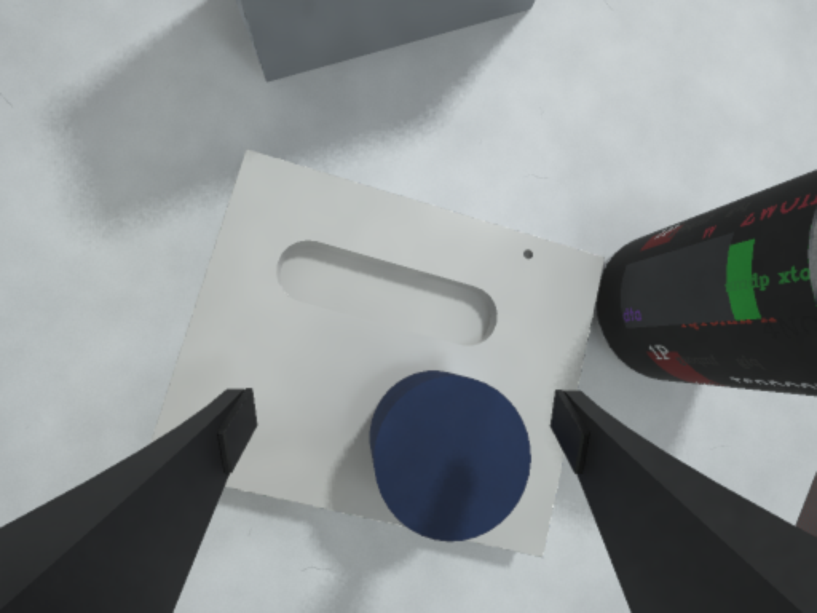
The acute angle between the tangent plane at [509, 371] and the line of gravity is 90°.
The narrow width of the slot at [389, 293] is 2.6 cm.
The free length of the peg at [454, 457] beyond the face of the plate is 3.7 cm.
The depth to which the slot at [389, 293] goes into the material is 1.0 cm.
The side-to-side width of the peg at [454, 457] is 5.4 cm.
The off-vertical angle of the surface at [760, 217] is 0°.
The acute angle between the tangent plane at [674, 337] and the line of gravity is 0°.
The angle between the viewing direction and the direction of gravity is 9°.
